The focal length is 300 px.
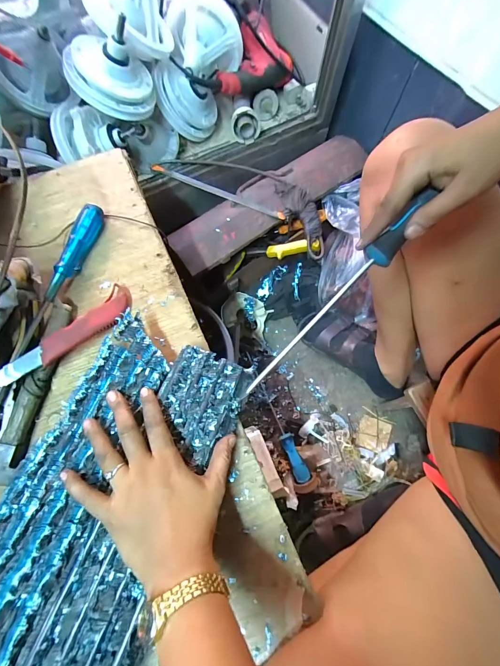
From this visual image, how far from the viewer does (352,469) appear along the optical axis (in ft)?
1.966

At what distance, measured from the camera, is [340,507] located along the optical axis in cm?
60.8

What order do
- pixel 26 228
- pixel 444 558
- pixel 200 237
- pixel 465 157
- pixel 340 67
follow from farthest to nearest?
pixel 340 67
pixel 200 237
pixel 26 228
pixel 444 558
pixel 465 157

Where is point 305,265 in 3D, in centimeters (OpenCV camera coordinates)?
(12.6, -15.5, 70.2)

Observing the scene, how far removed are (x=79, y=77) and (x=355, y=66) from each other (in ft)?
1.694

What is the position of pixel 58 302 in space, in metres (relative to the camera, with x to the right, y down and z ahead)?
(-0.230, -0.036, 0.357)

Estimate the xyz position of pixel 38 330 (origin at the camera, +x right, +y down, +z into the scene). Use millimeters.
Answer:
(-253, -3, 355)

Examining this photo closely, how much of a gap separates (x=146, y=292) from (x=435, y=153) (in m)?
0.334

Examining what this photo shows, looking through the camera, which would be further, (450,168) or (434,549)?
(434,549)

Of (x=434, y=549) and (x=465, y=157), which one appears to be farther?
(x=434, y=549)

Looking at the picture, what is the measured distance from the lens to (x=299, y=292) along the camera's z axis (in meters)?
0.698

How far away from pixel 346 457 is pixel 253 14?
894 millimetres

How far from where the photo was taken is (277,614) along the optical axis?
0.294 meters

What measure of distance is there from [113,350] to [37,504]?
6.08 inches

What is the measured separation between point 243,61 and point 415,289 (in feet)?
1.890

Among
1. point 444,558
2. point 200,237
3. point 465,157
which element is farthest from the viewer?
point 200,237

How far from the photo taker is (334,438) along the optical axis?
0.628m

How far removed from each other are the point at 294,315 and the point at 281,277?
9.4cm

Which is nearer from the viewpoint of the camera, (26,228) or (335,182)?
(26,228)

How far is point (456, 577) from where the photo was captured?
31.3 centimetres

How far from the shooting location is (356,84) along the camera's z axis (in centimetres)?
63.0

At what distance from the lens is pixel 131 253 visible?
403mm

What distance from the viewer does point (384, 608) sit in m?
0.290
